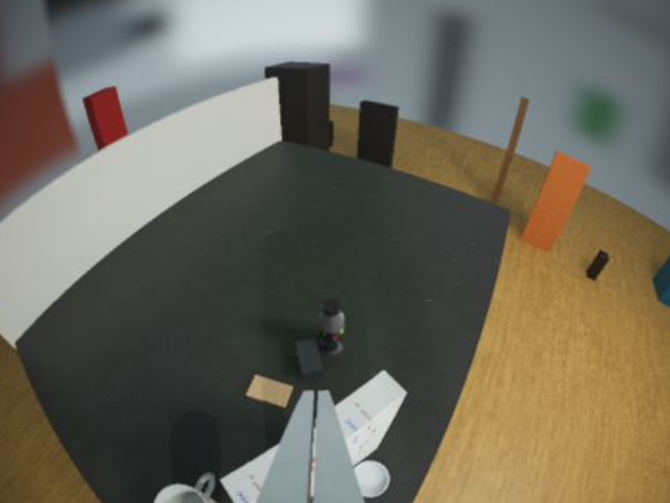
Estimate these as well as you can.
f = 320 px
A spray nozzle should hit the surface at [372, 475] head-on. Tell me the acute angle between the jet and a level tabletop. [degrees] 90
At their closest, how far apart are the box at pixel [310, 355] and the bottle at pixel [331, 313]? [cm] 0.9
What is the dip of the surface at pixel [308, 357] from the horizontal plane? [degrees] 0
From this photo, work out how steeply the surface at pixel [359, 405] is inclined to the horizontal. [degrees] 0
